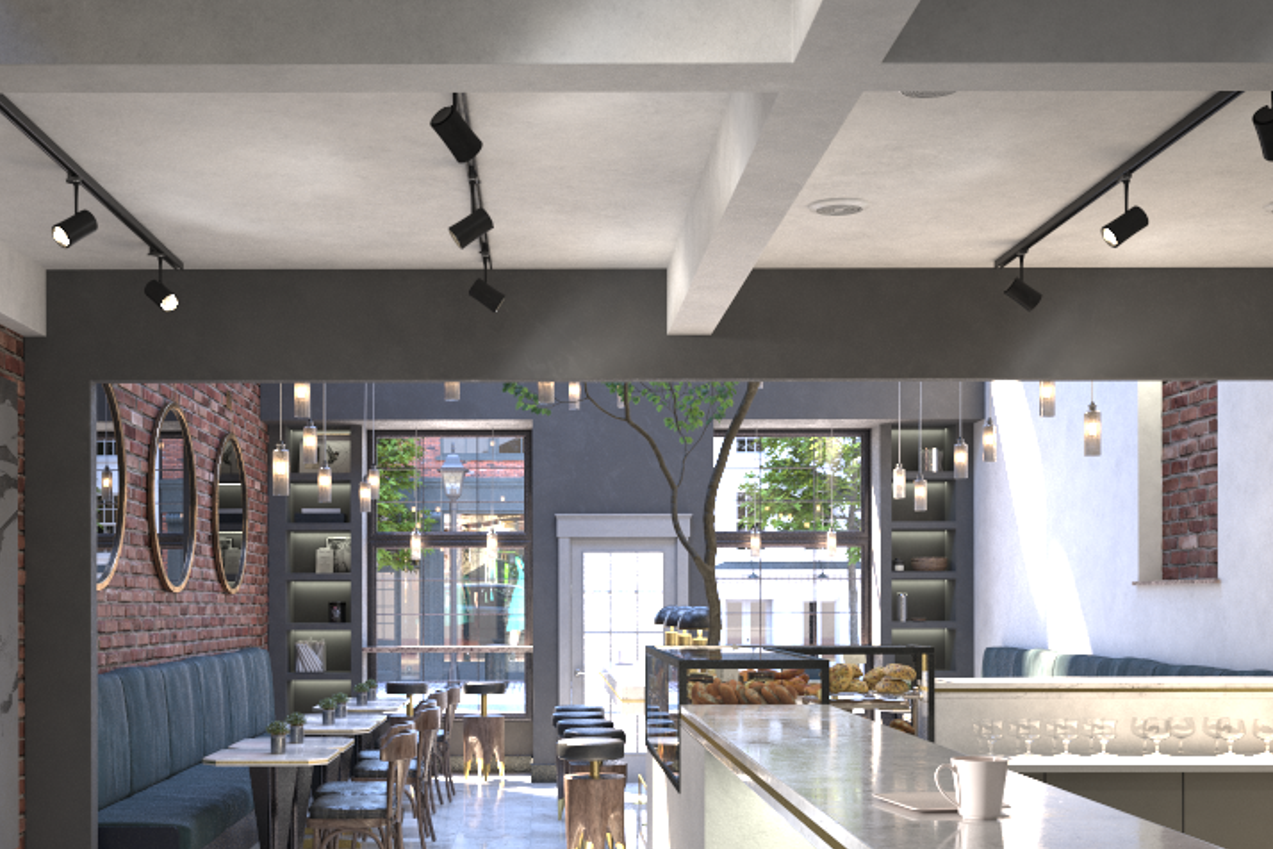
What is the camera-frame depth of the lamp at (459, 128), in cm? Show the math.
Edge pixels: (442, 107), (469, 162)
True span across the view ≈ 16.7 cm
Apparent span = √((469 - 442)² + (162 - 107)²) = 61 px
Focal length ≈ 1580 px
Depth = focal length · true span / apparent span = 1580 · 16.7 / 61 = 432.6 cm
